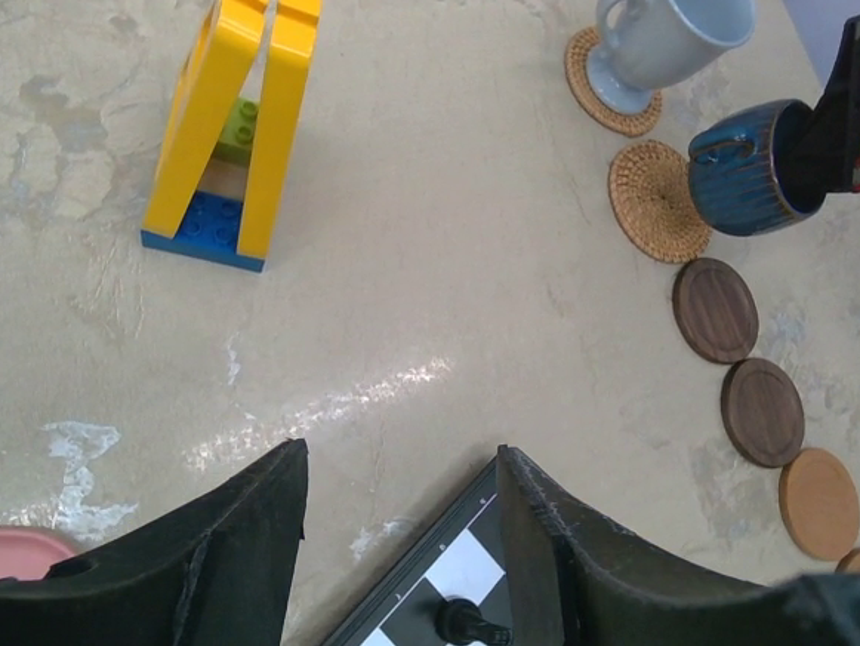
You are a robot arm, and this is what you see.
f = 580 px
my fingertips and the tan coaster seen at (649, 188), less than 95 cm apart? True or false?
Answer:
True
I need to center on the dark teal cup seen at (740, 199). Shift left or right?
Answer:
My answer: right.
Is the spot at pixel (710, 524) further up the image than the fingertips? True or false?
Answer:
False.
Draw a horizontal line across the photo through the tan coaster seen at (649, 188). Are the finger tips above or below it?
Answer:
The finger tips appear below the tan coaster seen at (649, 188) in the photo.
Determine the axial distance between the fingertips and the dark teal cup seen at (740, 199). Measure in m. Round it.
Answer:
Still 0.25 m.
